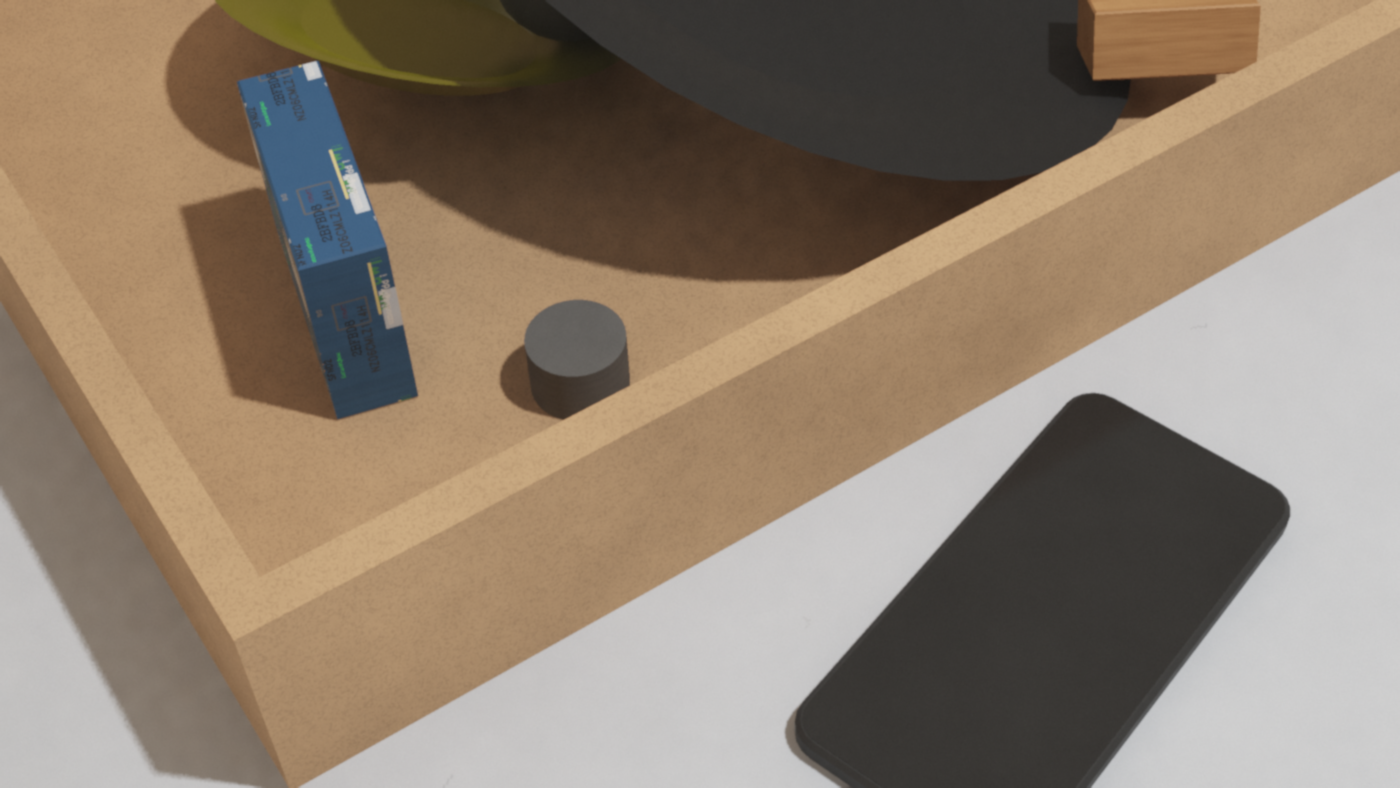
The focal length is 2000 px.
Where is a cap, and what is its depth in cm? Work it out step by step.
Pixel: (576, 356)
Opposite edges: (528, 365), (627, 351)
Size in pixels = √((627 − 528)² + (365 − 351)²) = 100 px
Physical size ≈ 3.0 cm
Distance from the camera = focal length × physical size / size in pixels = 2000 × 3.0 / 100 = 60.0 cm
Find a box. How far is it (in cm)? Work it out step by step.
Pixel: (329, 239)
Opposite edges: (278, 71), (385, 405)
Size in pixels = √((385 − 278)² + (405 − 71)²) = 351 px
Physical size ≈ 10.8 cm
Distance from the camera = focal length × physical size / size in pixels = 2000 × 10.8 / 351 = 61.5 cm
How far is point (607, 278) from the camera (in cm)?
65.2
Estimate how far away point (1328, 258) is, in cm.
65.4
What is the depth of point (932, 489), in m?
0.598
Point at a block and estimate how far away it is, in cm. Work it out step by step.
Pixel: (1167, 37)
Opposite edges: (1077, 40), (1257, 40)
Size in pixels = 1257 − 1077 = 180 px
Physical size ≈ 5.9 cm
Distance from the camera = focal length × physical size / size in pixels = 2000 × 5.9 / 180 = 65.6 cm
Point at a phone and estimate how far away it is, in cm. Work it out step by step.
Pixel: (1048, 612)
Opposite edges: (947, 538), (1146, 713)
Size in pixels = √((1146 − 947)² + (713 − 538)²) = 265 px
Physical size ≈ 7.5 cm
Distance from the camera = focal length × physical size / size in pixels = 2000 × 7.5 / 265 = 56.6 cm
